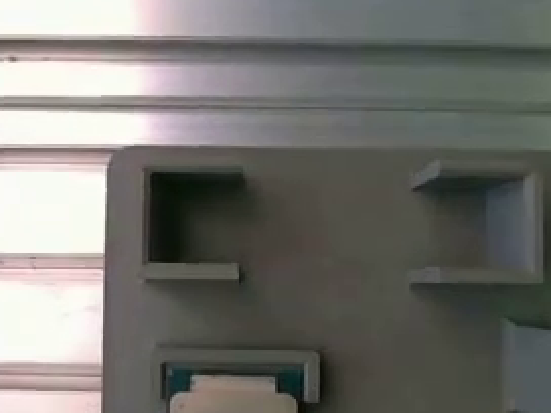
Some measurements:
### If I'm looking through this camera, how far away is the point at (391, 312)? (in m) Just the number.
0.287

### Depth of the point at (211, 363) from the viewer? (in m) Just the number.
0.271

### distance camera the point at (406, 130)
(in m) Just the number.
0.301

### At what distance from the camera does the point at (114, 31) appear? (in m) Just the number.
0.297

